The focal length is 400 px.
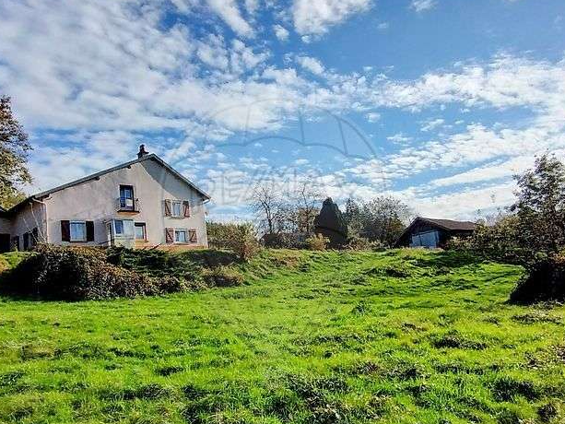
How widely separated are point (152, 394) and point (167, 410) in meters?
0.64

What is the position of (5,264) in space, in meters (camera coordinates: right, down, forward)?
(-13.39, 2.62, 18.66)

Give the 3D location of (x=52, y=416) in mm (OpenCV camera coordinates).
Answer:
(-2911, 2597, 4729)

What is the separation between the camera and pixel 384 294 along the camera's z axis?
15384 millimetres

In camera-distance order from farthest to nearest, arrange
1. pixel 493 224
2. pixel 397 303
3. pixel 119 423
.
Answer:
pixel 493 224 > pixel 397 303 > pixel 119 423

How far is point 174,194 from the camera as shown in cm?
3171

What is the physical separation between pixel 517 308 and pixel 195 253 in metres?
18.1

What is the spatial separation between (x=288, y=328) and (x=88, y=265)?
39.2ft

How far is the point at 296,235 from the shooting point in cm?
4346

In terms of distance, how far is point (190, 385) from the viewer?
569 cm

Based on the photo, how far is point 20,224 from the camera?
27.0 meters

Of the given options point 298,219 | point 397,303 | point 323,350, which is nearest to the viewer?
point 323,350

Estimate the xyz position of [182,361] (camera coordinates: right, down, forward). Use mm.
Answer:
(-1821, 2743, 6912)

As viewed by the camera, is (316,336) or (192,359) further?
(316,336)

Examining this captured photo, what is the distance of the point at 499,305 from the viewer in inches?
474

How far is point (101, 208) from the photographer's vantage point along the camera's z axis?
2810 centimetres

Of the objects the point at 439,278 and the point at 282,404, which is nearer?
the point at 282,404

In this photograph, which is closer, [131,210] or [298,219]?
[131,210]

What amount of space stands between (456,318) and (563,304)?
4484 mm

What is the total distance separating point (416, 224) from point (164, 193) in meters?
27.2

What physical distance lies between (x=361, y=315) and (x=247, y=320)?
128 inches

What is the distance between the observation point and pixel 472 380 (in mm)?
5618

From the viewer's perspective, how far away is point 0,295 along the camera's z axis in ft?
51.9
